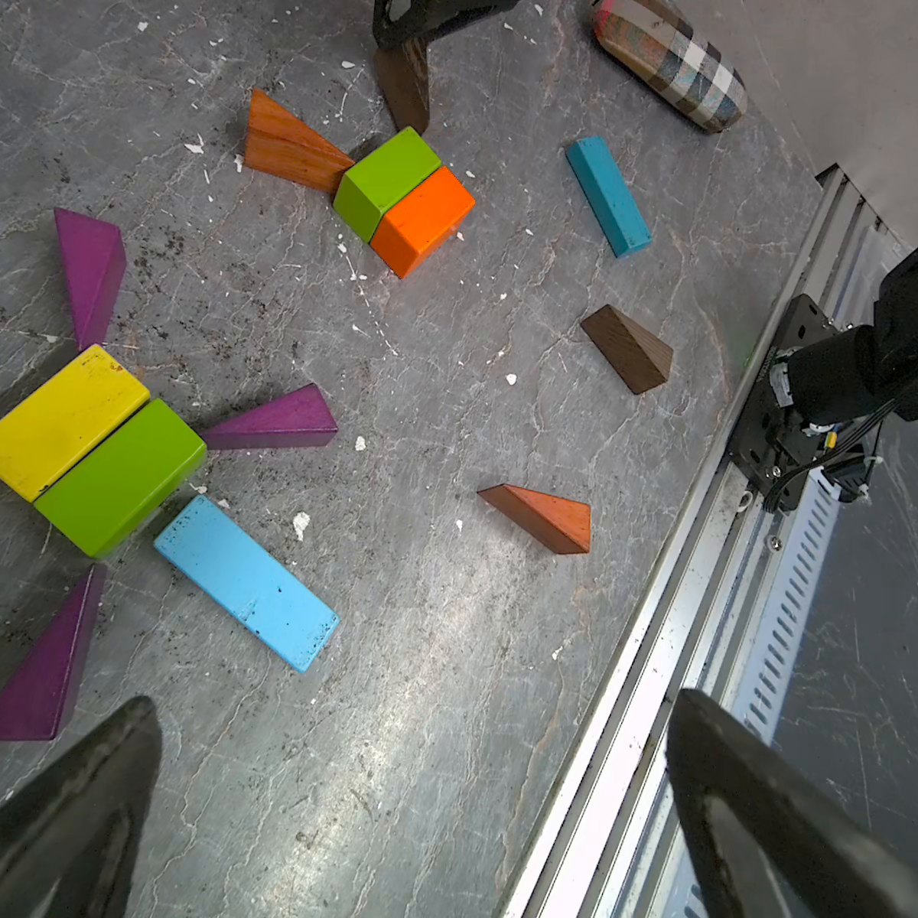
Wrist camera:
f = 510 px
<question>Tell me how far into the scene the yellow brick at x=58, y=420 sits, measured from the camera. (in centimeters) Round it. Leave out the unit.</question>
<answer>20</answer>
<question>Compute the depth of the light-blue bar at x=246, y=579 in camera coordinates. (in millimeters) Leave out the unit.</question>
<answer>230</answer>
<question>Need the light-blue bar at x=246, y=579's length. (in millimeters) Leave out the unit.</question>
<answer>86</answer>
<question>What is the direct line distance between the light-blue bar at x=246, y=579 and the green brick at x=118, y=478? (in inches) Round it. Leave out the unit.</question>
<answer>3</answer>
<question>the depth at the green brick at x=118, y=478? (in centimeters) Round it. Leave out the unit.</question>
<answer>21</answer>
